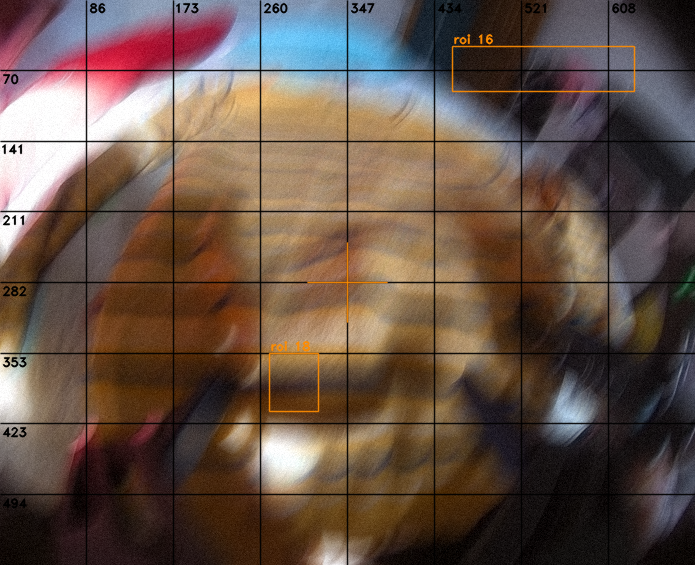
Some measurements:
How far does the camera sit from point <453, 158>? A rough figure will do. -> 29 cm or so.
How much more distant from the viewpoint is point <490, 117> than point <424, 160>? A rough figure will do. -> Depth difference is 160 cm.
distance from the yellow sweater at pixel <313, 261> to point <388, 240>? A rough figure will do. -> It's about 4 cm.
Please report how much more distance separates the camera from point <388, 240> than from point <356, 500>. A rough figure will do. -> The gap is 6 cm.
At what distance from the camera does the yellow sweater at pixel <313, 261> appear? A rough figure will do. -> 15 cm, roughly.
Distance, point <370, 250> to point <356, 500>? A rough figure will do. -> 13 cm or so.
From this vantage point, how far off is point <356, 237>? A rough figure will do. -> Roughly 15 cm from the viewpoint.
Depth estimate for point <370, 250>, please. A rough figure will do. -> Maybe 14 cm.
